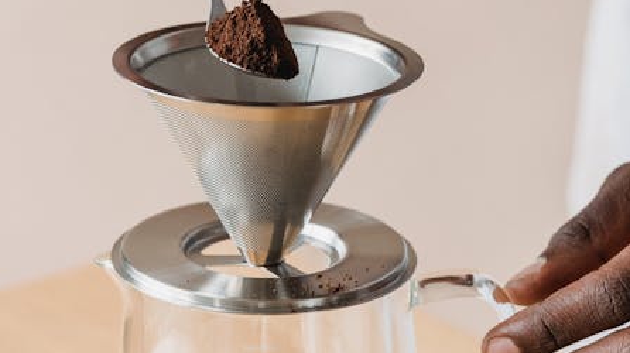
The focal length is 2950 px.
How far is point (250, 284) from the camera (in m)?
0.980
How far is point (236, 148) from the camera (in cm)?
96.2
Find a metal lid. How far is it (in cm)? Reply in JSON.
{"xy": [264, 290], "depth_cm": 97.7}
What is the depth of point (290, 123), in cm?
95.0
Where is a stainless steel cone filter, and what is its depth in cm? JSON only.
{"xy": [269, 117], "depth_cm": 94.6}
